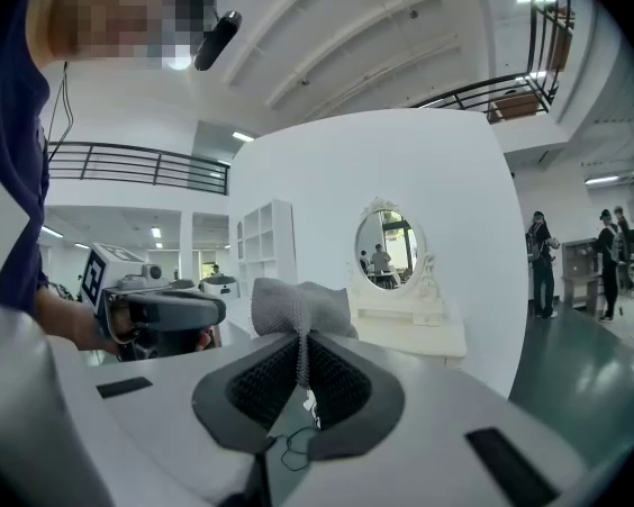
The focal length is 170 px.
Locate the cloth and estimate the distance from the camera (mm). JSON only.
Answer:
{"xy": [300, 306], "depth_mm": 119}

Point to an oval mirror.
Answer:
(387, 250)

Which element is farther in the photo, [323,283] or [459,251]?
[323,283]

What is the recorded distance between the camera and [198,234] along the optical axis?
3.336 metres

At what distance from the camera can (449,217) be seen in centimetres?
91.9

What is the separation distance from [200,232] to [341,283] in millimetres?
3542

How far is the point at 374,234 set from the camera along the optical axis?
1278mm

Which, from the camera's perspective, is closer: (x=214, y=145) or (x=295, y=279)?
(x=295, y=279)

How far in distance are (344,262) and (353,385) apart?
138.0 cm

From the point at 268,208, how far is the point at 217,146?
328.4 cm

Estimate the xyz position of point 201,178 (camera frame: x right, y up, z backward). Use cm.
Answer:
(-248.3, 161.4, -297.0)

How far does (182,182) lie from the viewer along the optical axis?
2.674m

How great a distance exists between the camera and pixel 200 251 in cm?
338.4

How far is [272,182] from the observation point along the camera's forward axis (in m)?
2.146

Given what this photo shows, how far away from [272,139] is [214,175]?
192.4cm

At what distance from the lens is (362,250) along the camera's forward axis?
1342mm

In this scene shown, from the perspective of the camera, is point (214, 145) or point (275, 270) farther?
point (214, 145)

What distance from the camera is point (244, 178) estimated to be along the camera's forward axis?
2.766 meters

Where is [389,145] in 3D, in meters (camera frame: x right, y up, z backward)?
(0.582, 0.839, -1.129)
